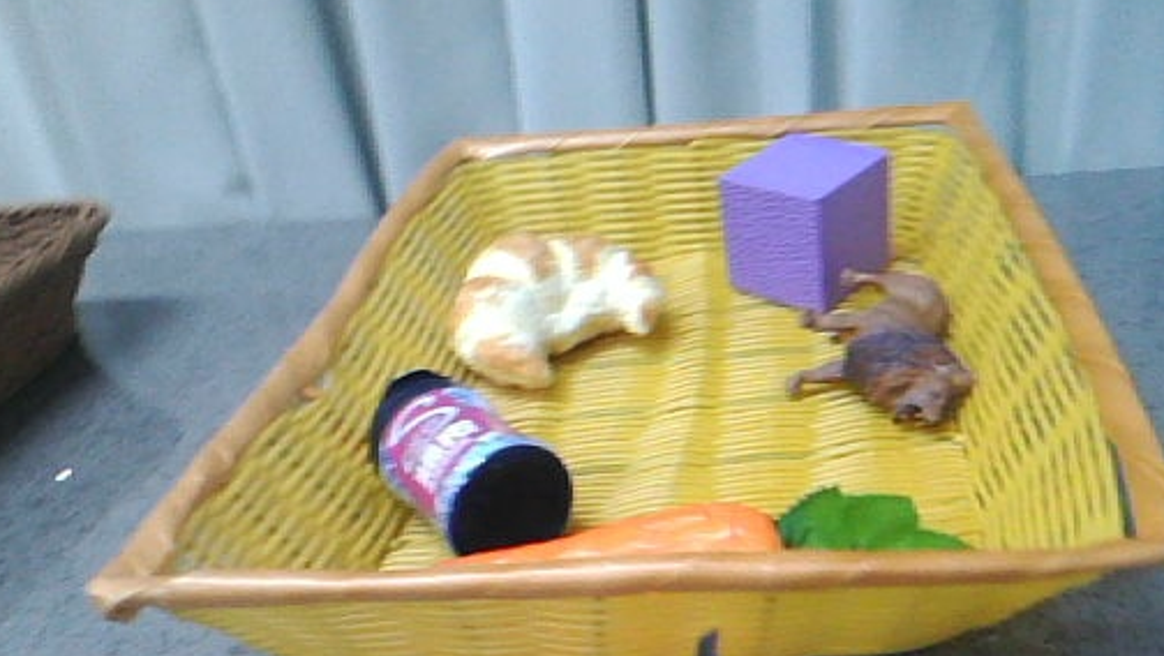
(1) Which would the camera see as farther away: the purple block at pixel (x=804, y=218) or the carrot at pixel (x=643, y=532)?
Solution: purple block
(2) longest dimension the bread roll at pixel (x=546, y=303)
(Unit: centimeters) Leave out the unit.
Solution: 9.5
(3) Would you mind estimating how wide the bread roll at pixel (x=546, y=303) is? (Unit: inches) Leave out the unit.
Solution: 2.3
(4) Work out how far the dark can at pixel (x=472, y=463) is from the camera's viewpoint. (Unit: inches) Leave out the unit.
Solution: 14.6
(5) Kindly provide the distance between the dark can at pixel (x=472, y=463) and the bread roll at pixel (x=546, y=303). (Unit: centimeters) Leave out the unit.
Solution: 16.3
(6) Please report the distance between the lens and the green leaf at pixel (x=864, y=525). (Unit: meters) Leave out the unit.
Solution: 0.325
